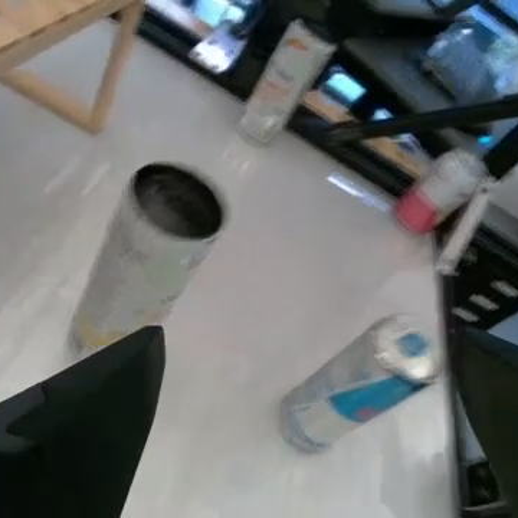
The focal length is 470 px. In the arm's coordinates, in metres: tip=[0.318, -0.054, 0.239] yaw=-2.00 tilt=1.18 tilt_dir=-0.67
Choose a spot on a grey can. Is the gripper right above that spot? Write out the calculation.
Grey can: at (151, 259)
Spot straight below the gripper: below the image
Gap right in the image ≈ -0.020 m
Gap up in the image ≈ 0.109 m
Image right, in the arm's axes = (cos(yaw), sin(yaw)) = (cos(-2.00), sin(-2.00)) = (-0.416, -0.909)
Image up, in the arm's axes = (-sin(yaw), cos(yaw)) = (0.909, -0.416)
Move = gap right × image right + gap up × image up = -0.020 × (-0.416, -0.909) + 0.109 × (0.909, -0.416) = (0.107, -0.027) m
Target = tip + move = (0.318, -0.054) + (0.107, -0.027) = (0.425, -0.081) m
Length of the move = √(0.107² + (-0.027)²) = 0.110 m
Lined up (within 0.02 m)? 0.110 ≥ 0.02, so no
